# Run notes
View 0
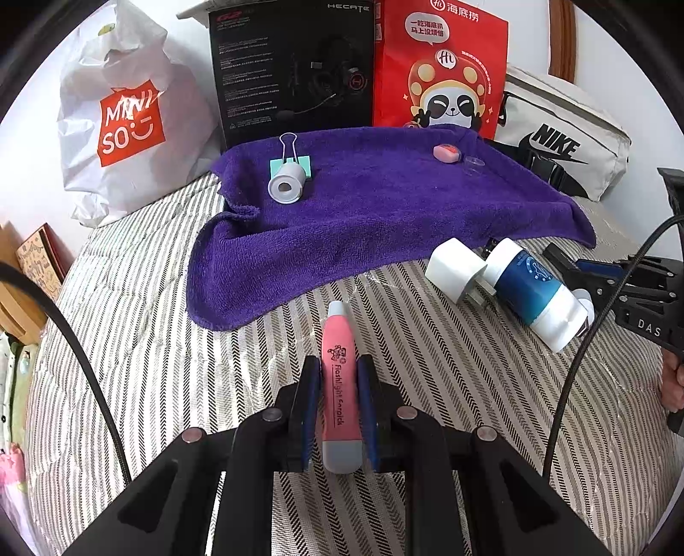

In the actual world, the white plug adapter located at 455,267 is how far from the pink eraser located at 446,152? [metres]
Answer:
0.230 meters.
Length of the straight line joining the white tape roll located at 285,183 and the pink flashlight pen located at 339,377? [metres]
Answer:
0.172 meters.
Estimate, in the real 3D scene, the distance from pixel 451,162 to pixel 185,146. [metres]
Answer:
0.332 meters.
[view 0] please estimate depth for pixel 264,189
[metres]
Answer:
0.237 meters.
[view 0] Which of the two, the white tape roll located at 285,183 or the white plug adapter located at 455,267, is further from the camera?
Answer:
The white tape roll.
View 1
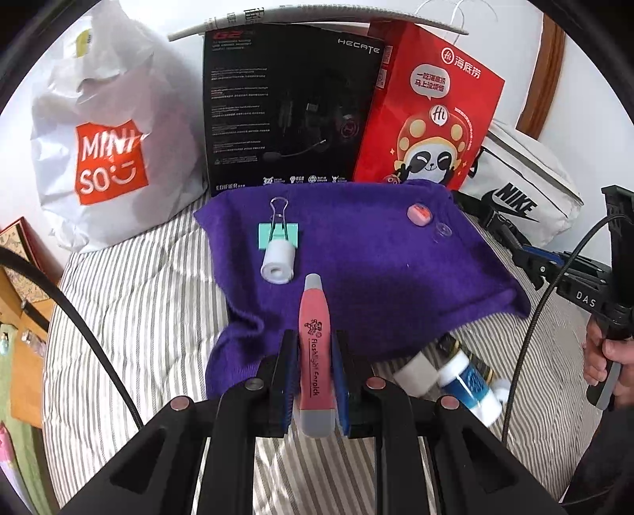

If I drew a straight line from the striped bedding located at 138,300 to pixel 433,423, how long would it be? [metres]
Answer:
0.255 meters.
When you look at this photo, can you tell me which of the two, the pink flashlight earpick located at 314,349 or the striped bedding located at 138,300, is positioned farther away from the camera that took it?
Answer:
The striped bedding.
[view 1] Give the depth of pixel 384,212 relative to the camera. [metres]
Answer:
0.321 meters.
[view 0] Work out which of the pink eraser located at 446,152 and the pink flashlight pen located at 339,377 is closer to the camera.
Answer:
The pink flashlight pen.
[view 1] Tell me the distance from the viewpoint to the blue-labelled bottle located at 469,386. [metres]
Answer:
0.155 meters.
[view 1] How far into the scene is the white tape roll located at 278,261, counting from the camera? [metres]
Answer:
0.211 meters.
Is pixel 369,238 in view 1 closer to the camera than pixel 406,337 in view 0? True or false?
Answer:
False.
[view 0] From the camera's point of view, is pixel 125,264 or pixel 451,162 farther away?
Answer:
Pixel 451,162.
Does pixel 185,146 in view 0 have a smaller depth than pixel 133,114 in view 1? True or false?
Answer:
False.
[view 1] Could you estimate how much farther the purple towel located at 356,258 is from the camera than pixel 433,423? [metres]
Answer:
0.201 meters.
